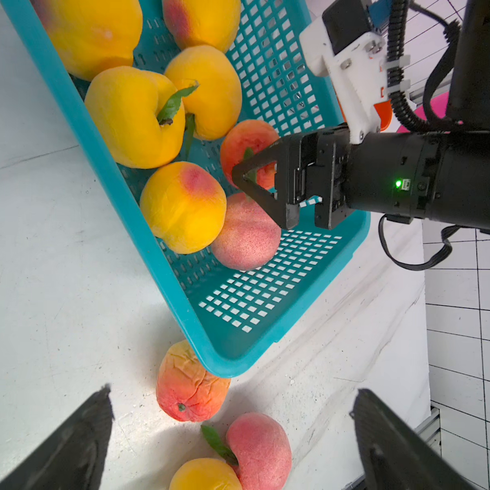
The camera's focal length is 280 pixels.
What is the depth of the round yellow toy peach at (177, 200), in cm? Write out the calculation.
Actual size ≈ 7.4 cm
Edges: (150, 177), (217, 235)
Apparent size = √((217 - 150)² + (235 - 177)²) = 89 px
Depth = focal length × actual size / apparent size = 280 × 7.4 / 89 = 23.3 cm
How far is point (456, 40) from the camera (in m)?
0.154
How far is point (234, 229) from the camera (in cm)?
26.6
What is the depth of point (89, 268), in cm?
25.0
